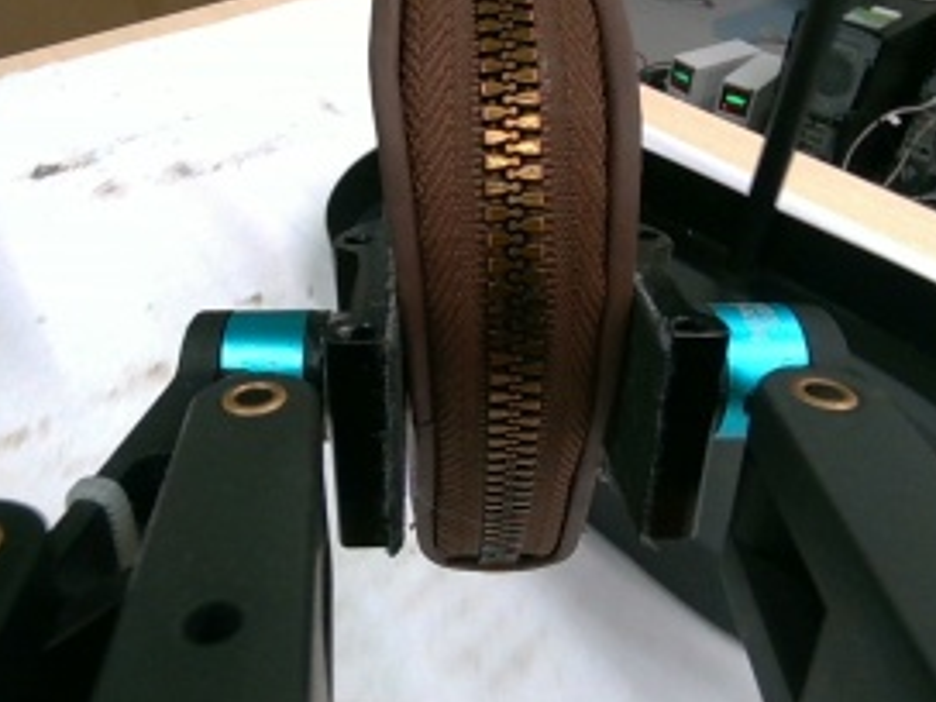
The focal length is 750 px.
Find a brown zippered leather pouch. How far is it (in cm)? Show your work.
Location: (504, 239)
Endpoints: (390, 240), (634, 240)
Apparent size = 634 - 390 = 244 px
True size: about 2.9 cm
Depth = focal length * true size / apparent size = 750 * 2.9 / 244 = 8.9 cm
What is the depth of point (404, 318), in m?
0.090
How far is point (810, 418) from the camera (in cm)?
7.0
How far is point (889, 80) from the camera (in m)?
1.393
